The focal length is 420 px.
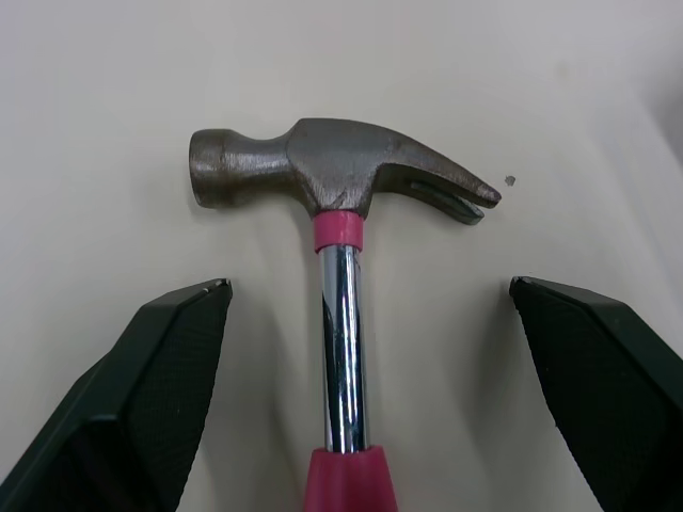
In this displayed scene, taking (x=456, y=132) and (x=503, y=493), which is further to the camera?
(x=456, y=132)

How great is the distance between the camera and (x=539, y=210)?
11.7cm

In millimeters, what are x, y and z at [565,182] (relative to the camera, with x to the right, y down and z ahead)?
(66, -21, 120)

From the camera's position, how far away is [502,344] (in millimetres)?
106

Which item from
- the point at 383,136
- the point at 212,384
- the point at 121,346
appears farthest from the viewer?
the point at 383,136

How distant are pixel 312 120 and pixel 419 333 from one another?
6.2cm

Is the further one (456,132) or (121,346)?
(456,132)

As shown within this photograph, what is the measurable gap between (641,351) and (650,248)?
0.07 meters

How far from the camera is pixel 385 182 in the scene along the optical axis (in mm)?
114

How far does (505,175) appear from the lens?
12.1 centimetres

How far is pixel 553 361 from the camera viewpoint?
83 millimetres

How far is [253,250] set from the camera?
115 millimetres

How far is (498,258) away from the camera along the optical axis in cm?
11.3

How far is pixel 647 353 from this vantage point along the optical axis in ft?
0.20

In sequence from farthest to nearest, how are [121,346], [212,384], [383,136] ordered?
[383,136]
[212,384]
[121,346]

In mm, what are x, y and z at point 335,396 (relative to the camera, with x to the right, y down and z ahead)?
(0, 29, 88)

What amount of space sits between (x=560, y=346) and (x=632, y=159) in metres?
0.08

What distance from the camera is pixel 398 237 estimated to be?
11.6 centimetres

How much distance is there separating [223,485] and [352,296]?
0.05m

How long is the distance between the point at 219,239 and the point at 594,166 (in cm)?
11.0

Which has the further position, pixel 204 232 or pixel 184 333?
pixel 204 232

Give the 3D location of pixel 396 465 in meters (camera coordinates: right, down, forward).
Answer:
(0.014, 0.050, 0.098)

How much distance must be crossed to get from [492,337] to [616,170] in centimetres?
6.4
